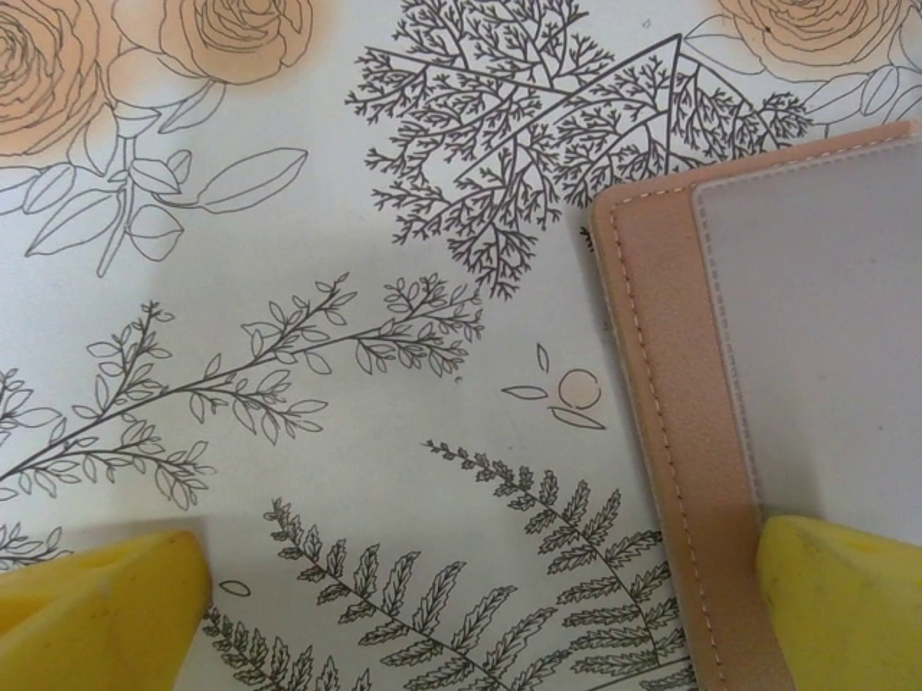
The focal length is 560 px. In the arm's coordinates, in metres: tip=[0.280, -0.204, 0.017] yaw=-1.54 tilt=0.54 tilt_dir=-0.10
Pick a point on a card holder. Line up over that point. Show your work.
Card holder: at (764, 291)
Where the gripper would land: (475, 546)
Gap right in the picture ≈ 0.051 m
Gap up in the picture ≈ 0.043 m
Picture right, in the arm's axes = (cos(yaw), sin(yaw)) = (cos(-1.54), sin(-1.54)) = (0.031, -1.000)
Picture up, in the arm's axes = (-sin(yaw), cos(yaw)) = (1.000, 0.031)
Move = gap right × picture right + gap up × picture up = 0.051 × (0.031, -1.000) + 0.043 × (1.000, 0.031) = (0.045, -0.050) m
Goal = tip + move = (0.280, -0.204) + (0.045, -0.050) = (0.325, -0.254) m
Length of the move = √(0.045² + (-0.050)²) = 0.067 m
Lined up already (within 0.02 m)? 0.067 ≥ 0.02, so no
